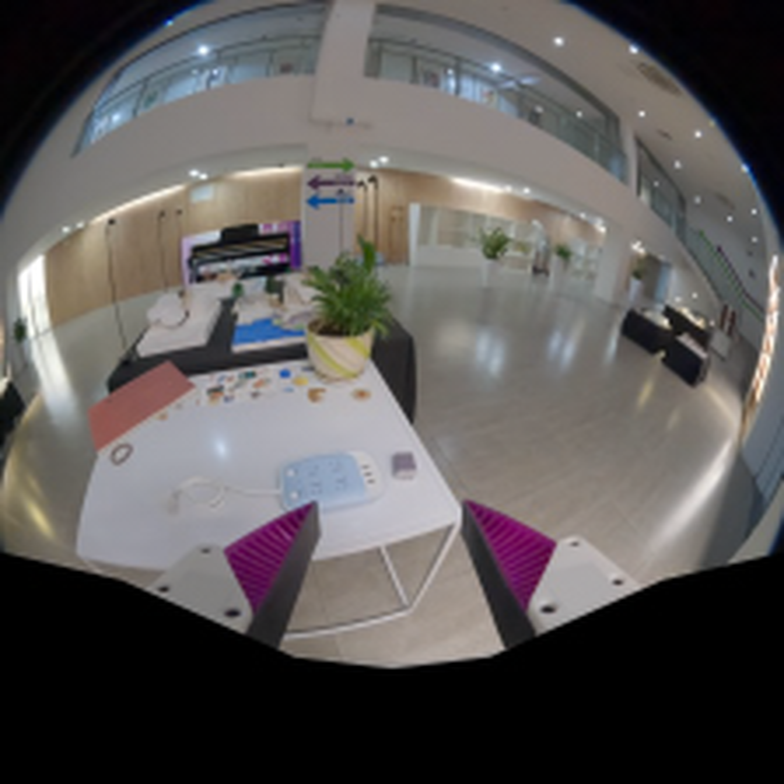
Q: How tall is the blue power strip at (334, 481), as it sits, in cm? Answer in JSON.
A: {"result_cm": 3.8}
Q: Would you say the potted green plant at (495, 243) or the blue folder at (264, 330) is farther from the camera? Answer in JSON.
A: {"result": "potted green plant"}
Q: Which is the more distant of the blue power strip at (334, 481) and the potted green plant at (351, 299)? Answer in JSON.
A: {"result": "potted green plant"}
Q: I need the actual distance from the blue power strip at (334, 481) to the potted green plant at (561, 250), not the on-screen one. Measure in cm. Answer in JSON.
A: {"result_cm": 694.4}
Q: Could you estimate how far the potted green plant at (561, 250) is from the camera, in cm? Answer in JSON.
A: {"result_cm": 537.8}
